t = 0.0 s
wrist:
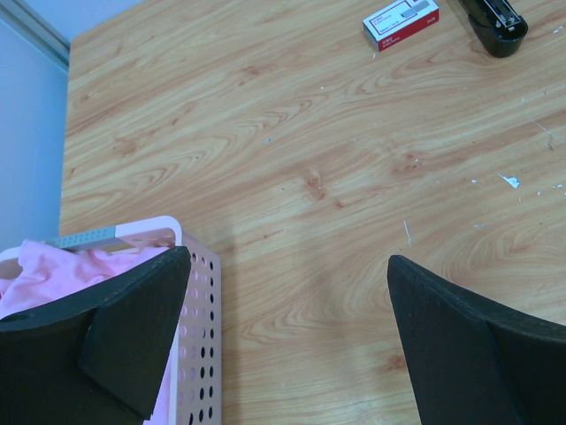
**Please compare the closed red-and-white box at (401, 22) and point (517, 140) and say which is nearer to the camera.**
Point (517, 140)

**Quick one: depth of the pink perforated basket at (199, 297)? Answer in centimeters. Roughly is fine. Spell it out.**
Twenty-eight centimetres

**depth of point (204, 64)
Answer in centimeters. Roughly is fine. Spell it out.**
Forty-five centimetres

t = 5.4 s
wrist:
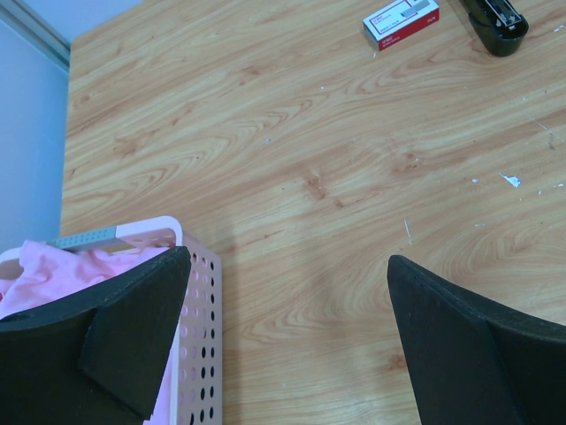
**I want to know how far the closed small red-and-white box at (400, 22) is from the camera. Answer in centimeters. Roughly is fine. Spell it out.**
Thirty-five centimetres

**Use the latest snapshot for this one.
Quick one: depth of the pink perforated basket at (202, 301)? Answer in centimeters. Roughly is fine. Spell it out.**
Twenty-nine centimetres

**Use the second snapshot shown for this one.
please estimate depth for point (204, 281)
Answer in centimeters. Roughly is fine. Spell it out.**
Thirty centimetres

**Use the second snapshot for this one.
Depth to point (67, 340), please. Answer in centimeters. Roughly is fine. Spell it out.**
Seven centimetres

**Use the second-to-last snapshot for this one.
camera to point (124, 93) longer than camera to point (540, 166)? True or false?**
True

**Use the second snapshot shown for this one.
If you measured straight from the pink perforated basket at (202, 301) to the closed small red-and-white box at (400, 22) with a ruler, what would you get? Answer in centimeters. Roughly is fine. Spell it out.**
Thirty-four centimetres

